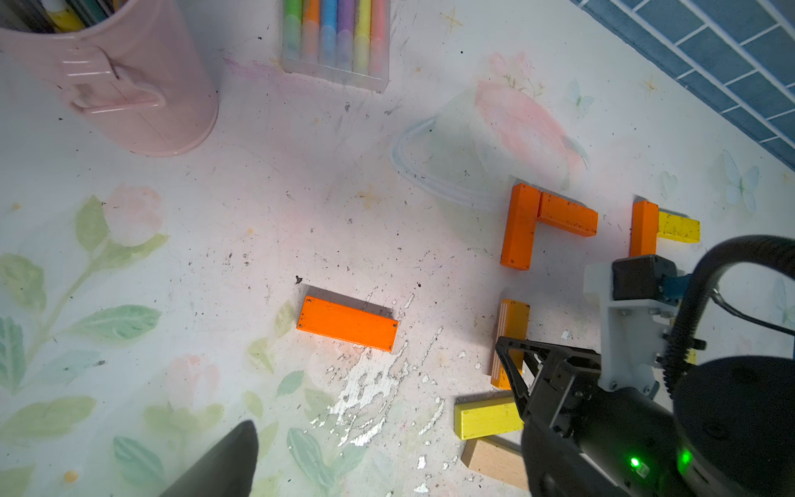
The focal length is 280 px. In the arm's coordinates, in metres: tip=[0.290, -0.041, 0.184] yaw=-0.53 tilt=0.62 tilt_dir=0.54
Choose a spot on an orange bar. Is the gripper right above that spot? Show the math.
Orange bar: at (564, 214)
Where the gripper would land: (330, 338)
Error right in the image ≈ 0.272 m
Error up in the image ≈ 0.122 m
Image right, in the arm's axes = (cos(yaw), sin(yaw)) = (cos(-0.53), sin(-0.53)) = (0.863, -0.506)
Image up, in the arm's axes = (-sin(yaw), cos(yaw)) = (0.506, 0.863)
Move = error right * image right + error up * image up = 0.272 * (0.863, -0.506) + 0.122 * (0.506, 0.863) = (0.296, -0.032) m
Goal = tip + move = (0.290, -0.041) + (0.296, -0.032) = (0.586, -0.073) m
Length of the move = sqrt(0.296^2 + (-0.032)^2) = 0.298 m
Lined up (within 0.02 m)? 0.298 >= 0.02, so no
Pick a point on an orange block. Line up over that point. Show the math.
Orange block: at (329, 319)
Where the gripper would land: (330, 338)
Error right in the image ≈ -0.001 m
Error up in the image ≈ 0.016 m
Image right, in the arm's axes = (cos(yaw), sin(yaw)) = (cos(-0.53), sin(-0.53)) = (0.863, -0.506)
Image up, in the arm's axes = (-sin(yaw), cos(yaw)) = (0.506, 0.863)
Move = error right * image right + error up * image up = -0.001 * (0.863, -0.506) + 0.016 * (0.506, 0.863) = (0.007, 0.014) m
Goal = tip + move = (0.290, -0.041) + (0.007, 0.014) = (0.297, -0.027) m
Length of the move = sqrt(0.007^2 + 0.014^2) = 0.016 m
Lined up to begin with (within 0.02 m)? 0.016 < 0.02, so yes
